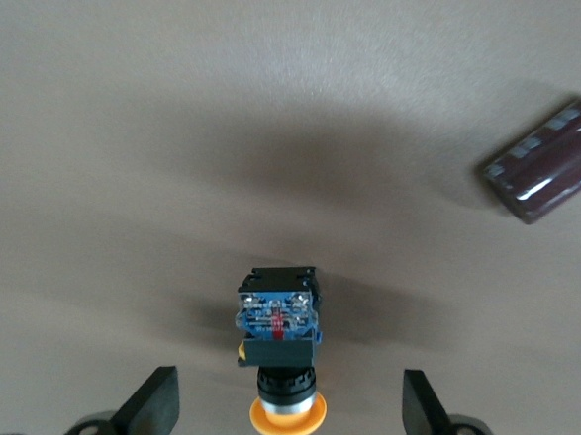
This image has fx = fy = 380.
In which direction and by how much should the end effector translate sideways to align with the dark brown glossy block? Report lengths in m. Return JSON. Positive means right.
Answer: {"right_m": 0.104}
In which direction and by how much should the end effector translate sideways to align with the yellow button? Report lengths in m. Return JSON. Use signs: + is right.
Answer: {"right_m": -0.007}
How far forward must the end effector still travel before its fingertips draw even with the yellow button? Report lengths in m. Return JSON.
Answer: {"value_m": 0.013}
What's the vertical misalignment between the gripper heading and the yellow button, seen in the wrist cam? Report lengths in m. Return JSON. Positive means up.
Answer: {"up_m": 0.009}
